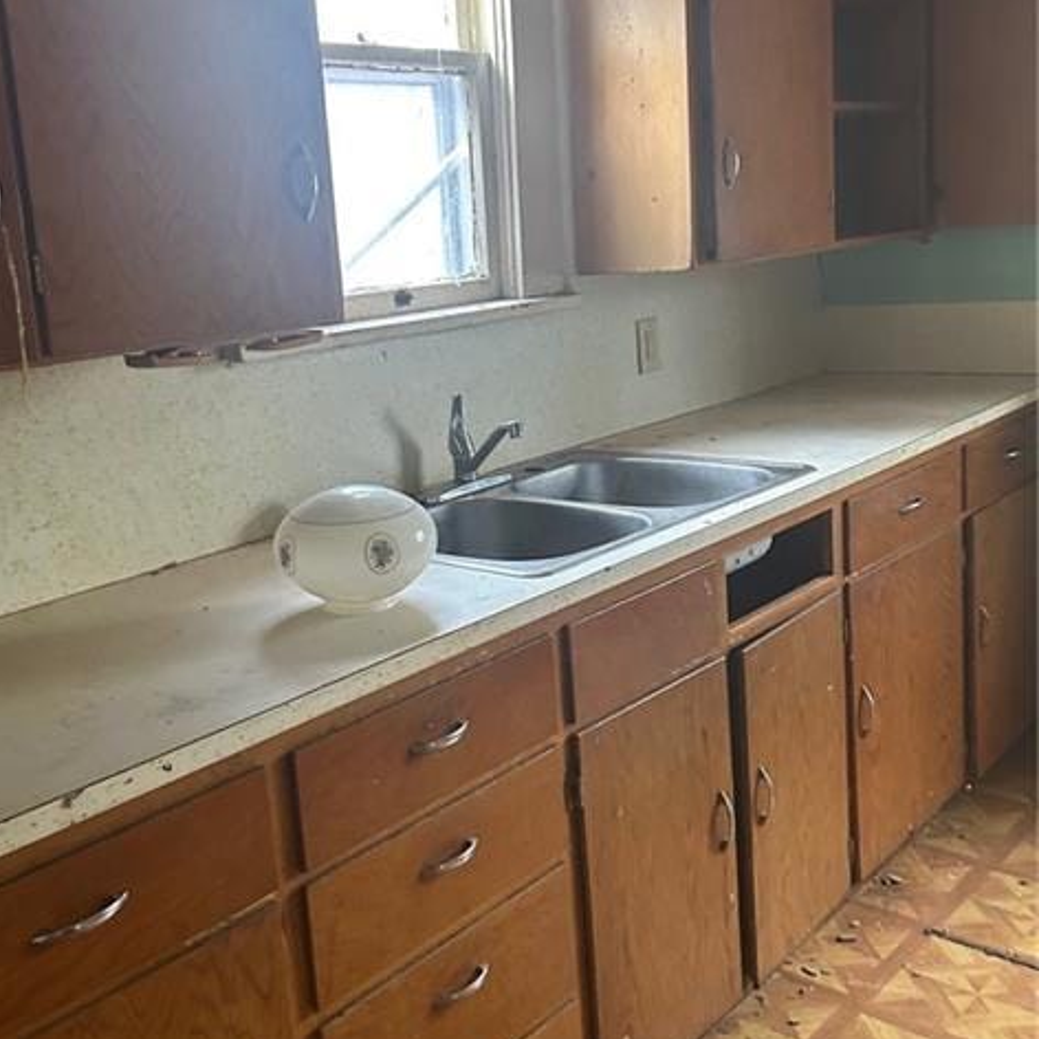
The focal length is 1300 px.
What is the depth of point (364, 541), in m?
1.640
